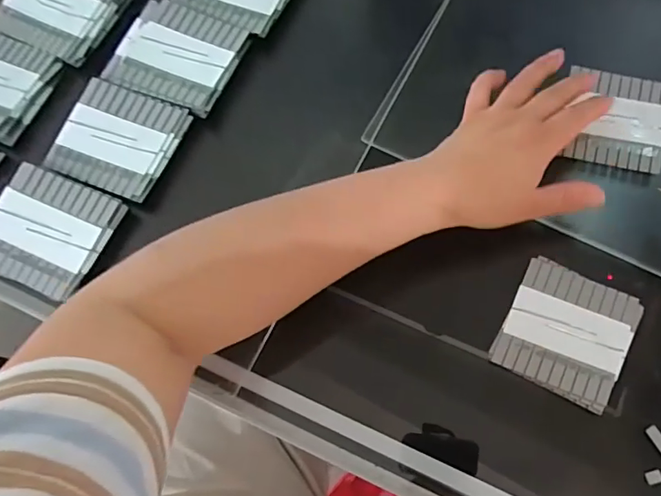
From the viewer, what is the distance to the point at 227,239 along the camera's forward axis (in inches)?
11.90

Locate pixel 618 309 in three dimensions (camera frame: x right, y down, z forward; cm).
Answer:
(19.0, 4.0, 31.1)

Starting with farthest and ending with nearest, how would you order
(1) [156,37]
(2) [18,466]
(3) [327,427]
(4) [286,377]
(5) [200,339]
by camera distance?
(4) [286,377], (1) [156,37], (3) [327,427], (5) [200,339], (2) [18,466]

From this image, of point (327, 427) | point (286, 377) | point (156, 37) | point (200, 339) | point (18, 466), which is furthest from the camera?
point (286, 377)

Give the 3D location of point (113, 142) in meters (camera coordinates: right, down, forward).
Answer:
(-0.149, -0.072, 0.404)

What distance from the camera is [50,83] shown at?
0.437 meters

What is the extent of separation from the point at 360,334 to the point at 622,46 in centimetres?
65.5

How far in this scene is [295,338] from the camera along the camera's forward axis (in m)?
0.868

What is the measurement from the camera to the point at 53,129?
1.376ft

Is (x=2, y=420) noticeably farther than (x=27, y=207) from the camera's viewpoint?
No

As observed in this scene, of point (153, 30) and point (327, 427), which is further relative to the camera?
point (153, 30)

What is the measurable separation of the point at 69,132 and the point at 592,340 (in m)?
0.394

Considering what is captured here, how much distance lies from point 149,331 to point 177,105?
20.1 cm

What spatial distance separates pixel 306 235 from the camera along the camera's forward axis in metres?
0.318

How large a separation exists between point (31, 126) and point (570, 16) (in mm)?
419

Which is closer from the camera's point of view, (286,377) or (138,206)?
(138,206)

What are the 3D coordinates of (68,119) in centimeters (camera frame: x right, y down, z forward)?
(-18.3, -8.9, 41.5)

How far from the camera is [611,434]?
817mm

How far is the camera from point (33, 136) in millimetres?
427

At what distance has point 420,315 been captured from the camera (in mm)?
940

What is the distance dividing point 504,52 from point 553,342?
0.230 m

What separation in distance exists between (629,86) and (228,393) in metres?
0.360

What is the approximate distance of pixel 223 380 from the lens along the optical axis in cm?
34.0
